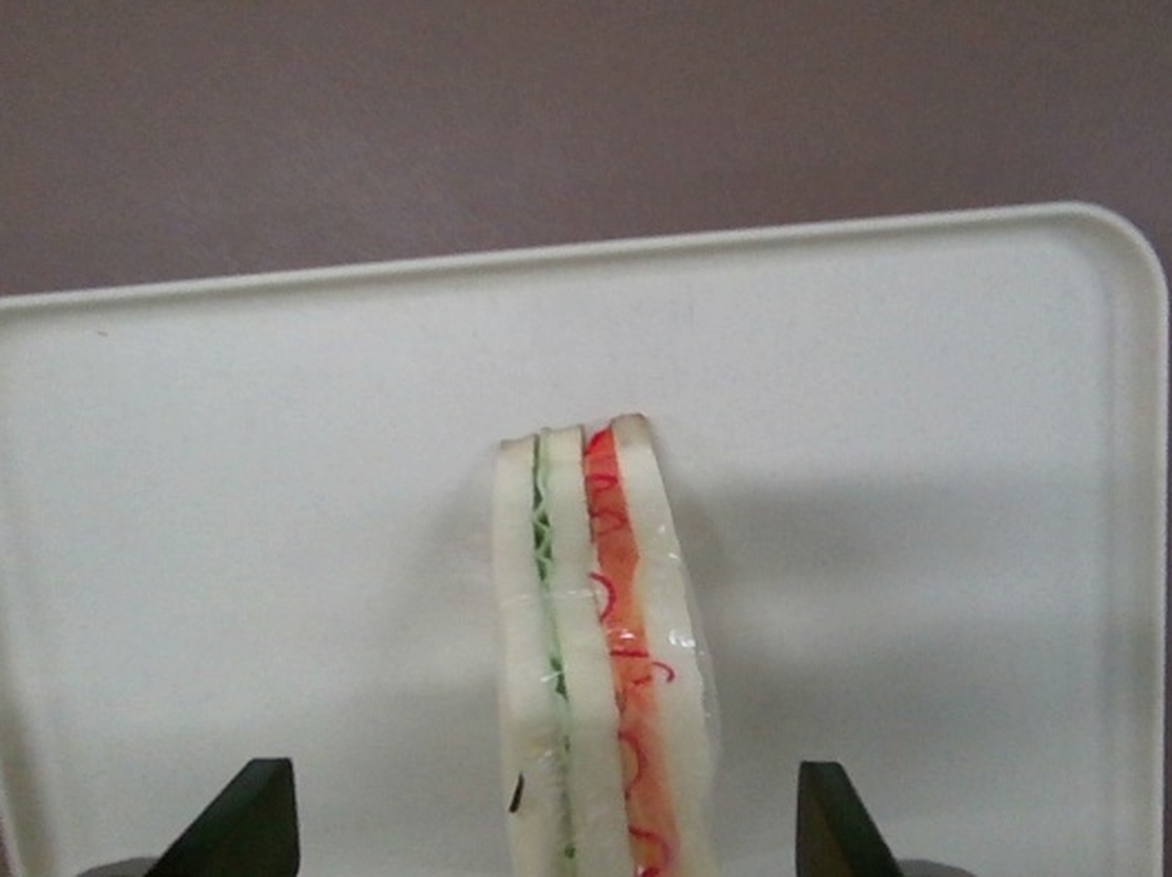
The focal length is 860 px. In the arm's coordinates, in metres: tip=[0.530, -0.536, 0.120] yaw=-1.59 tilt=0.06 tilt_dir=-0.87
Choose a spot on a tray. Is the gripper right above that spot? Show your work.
Tray: pixel (209, 488)
Spot straight below the gripper: (556, 715)
Offset right in the picture ≈ -0.108 m
Offset up in the picture ≈ 0.043 m
Picture right, in the arm's axes = (cos(yaw), sin(yaw)) = (cos(-1.59), sin(-1.59)) = (-0.019, -1.000)
Picture up, in the arm's axes = (-sin(yaw), cos(yaw)) = (1.000, -0.019)
Move = offset right × picture right + offset up × picture up = -0.108 × (-0.019, -1.000) + 0.043 × (1.000, -0.019) = (0.045, 0.107) m
Target = tip + move = (0.530, -0.536) + (0.045, 0.107) = (0.575, -0.429) m
Length of the move = √(0.045² + 0.107²) = 0.116 m
Lined up (within 0.02 m)? 0.116 ≥ 0.02, so no
